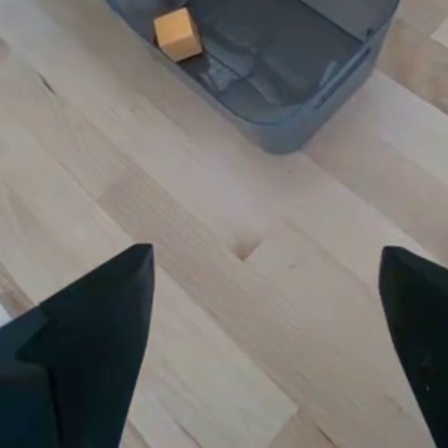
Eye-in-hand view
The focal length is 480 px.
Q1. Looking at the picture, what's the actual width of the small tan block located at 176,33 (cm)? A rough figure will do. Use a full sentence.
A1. The true width of the small tan block located at 176,33 is 3 cm.

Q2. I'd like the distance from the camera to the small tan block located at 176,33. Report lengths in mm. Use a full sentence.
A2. Relative to the camera, the small tan block located at 176,33 sits at a depth of 396 mm.

